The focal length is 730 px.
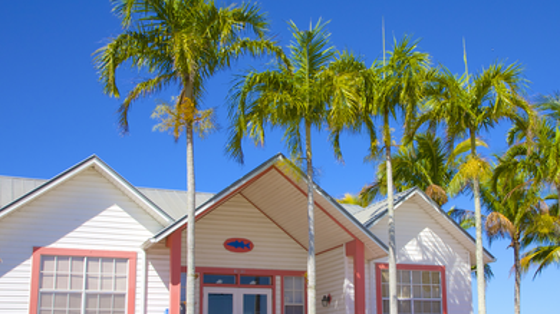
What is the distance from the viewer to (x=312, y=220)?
1394 cm

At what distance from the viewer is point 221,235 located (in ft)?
58.4

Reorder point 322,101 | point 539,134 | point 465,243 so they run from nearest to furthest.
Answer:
point 322,101 < point 539,134 < point 465,243

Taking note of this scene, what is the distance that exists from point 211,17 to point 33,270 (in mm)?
6542

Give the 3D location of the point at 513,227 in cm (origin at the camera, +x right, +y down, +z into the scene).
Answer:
(838, 252, 2556)

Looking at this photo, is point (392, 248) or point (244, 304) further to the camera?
point (244, 304)

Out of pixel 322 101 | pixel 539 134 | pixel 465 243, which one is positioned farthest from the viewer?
pixel 465 243

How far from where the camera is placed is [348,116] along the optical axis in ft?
45.3

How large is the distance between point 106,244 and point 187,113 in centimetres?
443

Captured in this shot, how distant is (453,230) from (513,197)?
10.1 feet

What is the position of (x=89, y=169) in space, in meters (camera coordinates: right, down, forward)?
(-4.19, 0.30, 16.79)

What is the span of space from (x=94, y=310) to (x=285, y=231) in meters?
4.94

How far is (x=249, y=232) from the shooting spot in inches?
711

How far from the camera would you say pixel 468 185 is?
1784cm

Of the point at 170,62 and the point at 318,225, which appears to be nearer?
the point at 170,62

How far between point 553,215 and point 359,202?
9.59 m

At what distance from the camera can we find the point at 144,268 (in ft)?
54.4

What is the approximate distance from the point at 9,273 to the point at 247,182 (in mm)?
5191

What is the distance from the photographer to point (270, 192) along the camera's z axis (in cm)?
1751

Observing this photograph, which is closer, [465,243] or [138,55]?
[138,55]

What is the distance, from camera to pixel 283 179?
16.9m

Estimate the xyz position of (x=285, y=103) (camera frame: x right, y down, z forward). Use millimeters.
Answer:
(106, -999, 13926)

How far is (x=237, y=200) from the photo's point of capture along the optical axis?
718 inches
